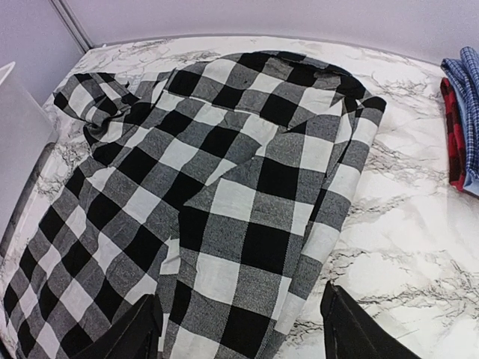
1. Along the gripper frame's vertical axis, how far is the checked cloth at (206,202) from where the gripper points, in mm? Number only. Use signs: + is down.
44
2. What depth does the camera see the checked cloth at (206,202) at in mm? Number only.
251
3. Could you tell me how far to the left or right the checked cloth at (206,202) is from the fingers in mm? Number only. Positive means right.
-26
